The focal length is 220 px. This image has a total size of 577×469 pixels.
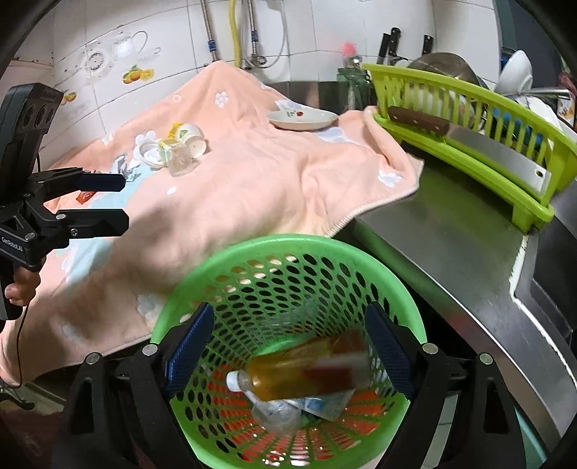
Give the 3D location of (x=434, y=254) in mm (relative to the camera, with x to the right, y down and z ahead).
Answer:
(153, 9, 196)

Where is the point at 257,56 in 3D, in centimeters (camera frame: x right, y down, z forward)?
(-9.4, -58.9, 49.9)

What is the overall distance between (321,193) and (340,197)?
28mm

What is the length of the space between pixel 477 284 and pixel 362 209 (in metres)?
0.16

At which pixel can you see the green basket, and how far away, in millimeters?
(230, 260), 262 millimeters

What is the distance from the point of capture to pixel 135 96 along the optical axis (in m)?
0.42

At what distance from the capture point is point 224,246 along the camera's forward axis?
0.852 ft

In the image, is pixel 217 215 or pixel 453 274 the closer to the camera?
pixel 453 274

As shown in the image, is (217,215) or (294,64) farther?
(294,64)

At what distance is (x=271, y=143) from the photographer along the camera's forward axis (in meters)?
0.41

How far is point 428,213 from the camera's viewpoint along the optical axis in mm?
242

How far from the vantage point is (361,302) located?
261 millimetres

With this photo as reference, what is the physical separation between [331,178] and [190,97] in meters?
0.50

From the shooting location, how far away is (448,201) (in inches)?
10.18

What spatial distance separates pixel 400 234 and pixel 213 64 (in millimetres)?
641

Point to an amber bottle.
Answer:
(307, 371)

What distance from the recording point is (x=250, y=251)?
0.27m

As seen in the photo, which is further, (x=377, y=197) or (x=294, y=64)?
(x=294, y=64)

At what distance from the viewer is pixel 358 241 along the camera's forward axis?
10.32 inches
